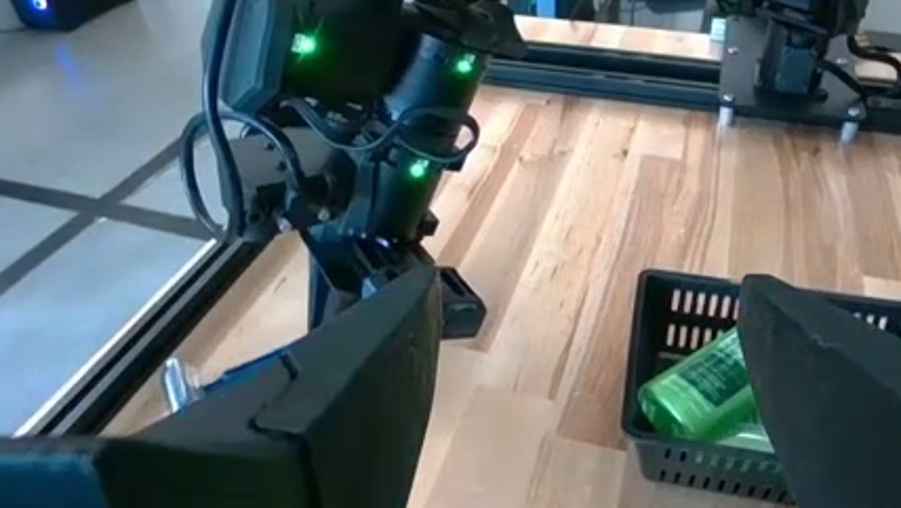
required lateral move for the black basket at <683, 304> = right
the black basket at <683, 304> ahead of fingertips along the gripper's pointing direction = 0.248 m
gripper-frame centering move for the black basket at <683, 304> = 0.076 m right / 0.136 m down
